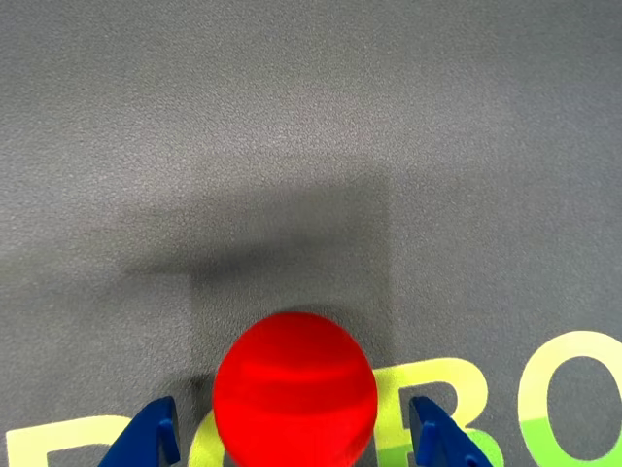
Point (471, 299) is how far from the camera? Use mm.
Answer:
It's 102 millimeters away.
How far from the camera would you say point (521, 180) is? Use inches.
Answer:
Estimated at 4.2 inches.
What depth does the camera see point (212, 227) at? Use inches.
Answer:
Depth: 3.8 inches.
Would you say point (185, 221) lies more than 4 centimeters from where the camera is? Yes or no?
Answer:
Yes.
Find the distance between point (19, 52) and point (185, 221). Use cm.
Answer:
That's roughly 7.0 centimeters.
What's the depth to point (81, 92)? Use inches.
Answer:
Its depth is about 3.8 inches.
